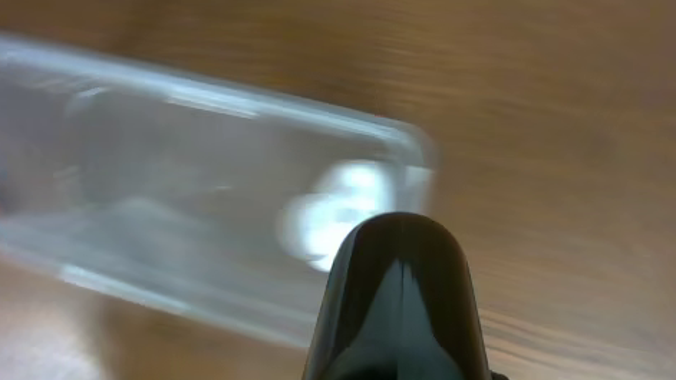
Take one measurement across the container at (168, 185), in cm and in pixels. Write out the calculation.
Physical size: about 19.7 cm
Opposite edges: (132, 300), (185, 74)
Size in the image = sqrt((185 - 132)^2 + (300 - 74)^2) = 232 px
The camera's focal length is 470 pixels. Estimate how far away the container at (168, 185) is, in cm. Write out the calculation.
Distance from the camera = focal length * physical size / size in the image = 470 * 19.7 / 232 = 39.9 cm
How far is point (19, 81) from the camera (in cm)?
40.0
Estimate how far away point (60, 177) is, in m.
0.403
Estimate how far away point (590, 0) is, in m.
0.302
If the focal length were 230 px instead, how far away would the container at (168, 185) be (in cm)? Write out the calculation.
Distance from the camera = focal length * physical size / size in the image = 230 * 19.7 / 232 = 19.5 cm
